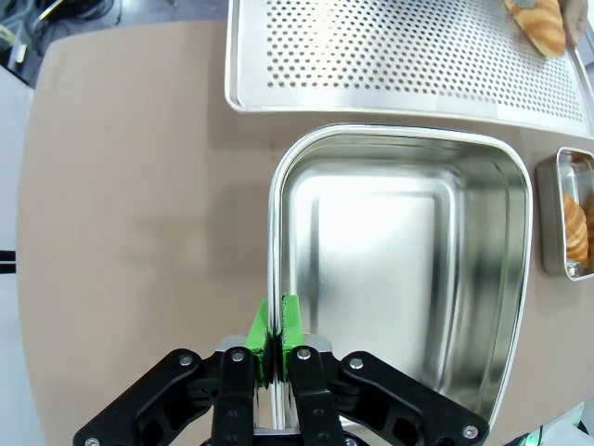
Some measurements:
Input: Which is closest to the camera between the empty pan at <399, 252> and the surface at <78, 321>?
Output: the empty pan at <399, 252>
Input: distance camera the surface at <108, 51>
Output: ~33 cm
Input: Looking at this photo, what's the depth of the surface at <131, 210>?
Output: ~33 cm
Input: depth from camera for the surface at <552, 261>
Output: ~37 cm
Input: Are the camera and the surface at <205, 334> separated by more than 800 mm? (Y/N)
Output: N
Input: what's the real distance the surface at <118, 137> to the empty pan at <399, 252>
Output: ~31 cm
